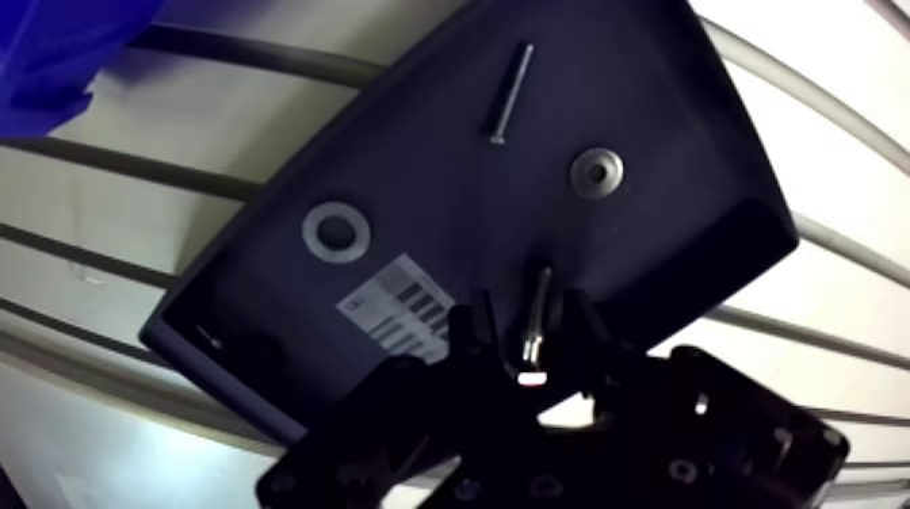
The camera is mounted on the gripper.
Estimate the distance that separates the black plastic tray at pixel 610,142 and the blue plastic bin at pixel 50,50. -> 161 mm
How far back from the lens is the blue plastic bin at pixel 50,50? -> 90 mm
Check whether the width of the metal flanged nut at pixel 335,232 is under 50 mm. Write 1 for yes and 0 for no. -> 1
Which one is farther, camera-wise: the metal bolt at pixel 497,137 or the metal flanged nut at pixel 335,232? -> the metal flanged nut
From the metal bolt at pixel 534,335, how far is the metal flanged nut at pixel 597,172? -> 63 mm
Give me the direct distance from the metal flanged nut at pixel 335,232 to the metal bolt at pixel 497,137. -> 64 mm
